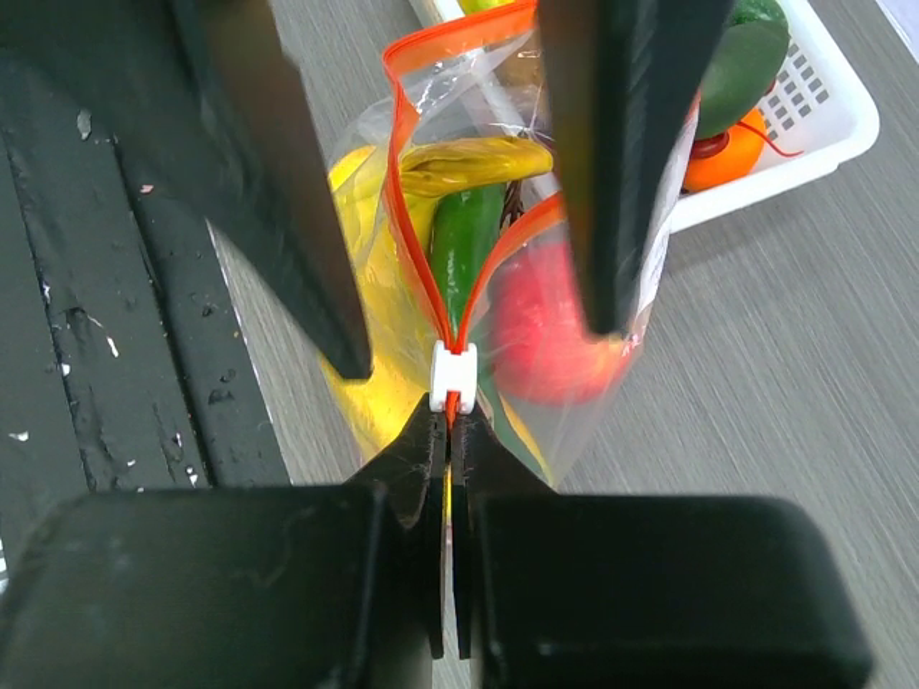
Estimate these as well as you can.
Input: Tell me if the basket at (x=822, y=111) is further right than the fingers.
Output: yes
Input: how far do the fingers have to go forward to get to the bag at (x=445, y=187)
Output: 3 inches
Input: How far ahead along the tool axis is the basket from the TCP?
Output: 12 inches
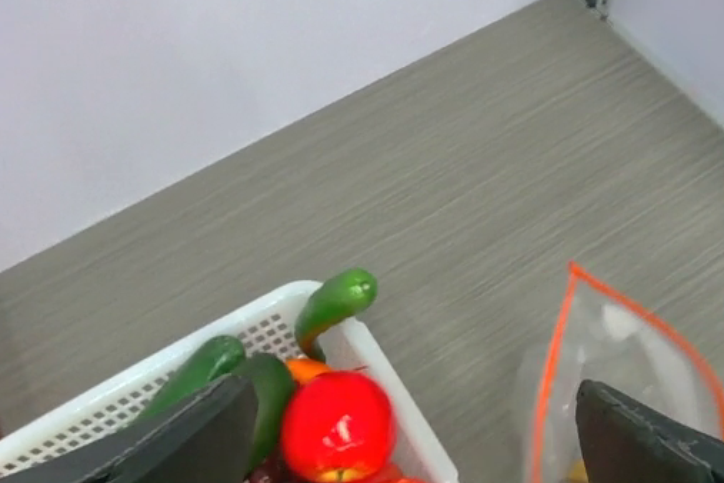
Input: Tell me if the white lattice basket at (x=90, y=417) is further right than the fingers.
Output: no
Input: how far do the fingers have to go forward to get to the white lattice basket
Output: 5 inches
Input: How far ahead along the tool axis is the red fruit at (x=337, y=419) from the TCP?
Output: 4 inches
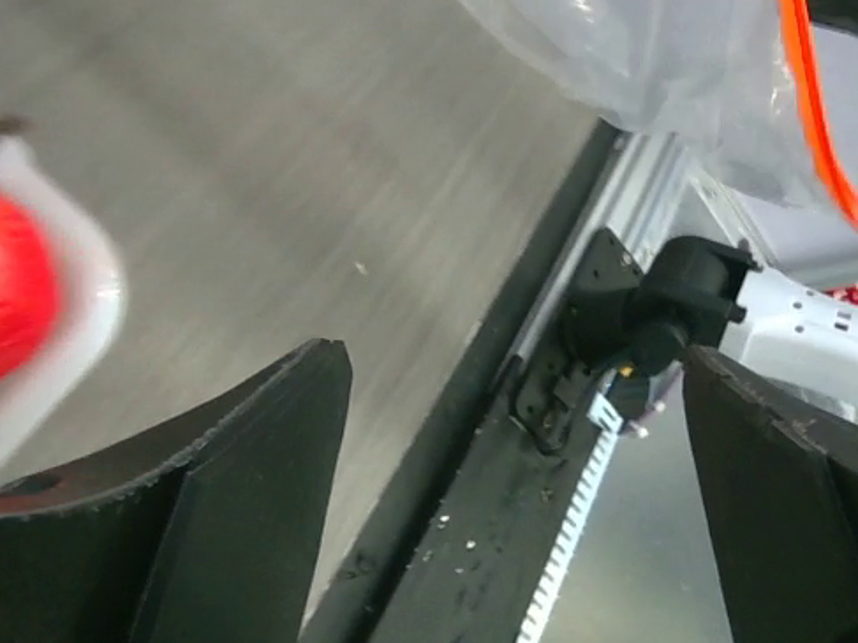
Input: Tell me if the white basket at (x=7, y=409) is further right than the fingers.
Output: no
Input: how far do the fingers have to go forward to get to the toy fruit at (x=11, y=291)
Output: 2 inches
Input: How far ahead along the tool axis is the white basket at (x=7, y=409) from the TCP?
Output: 1 inch
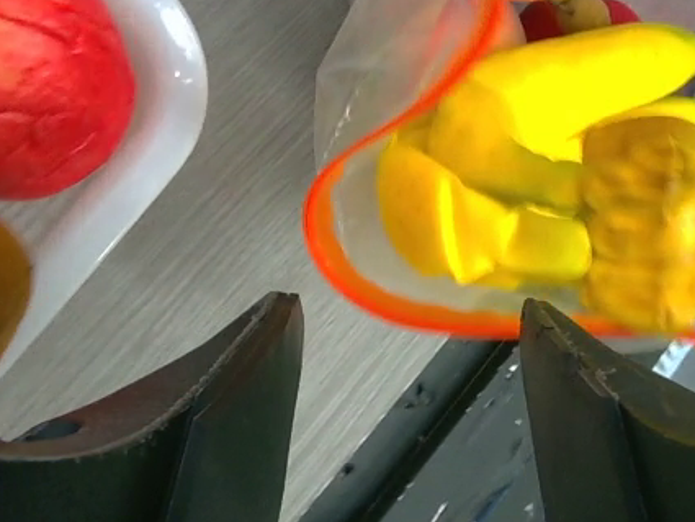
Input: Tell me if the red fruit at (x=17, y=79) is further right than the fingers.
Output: no
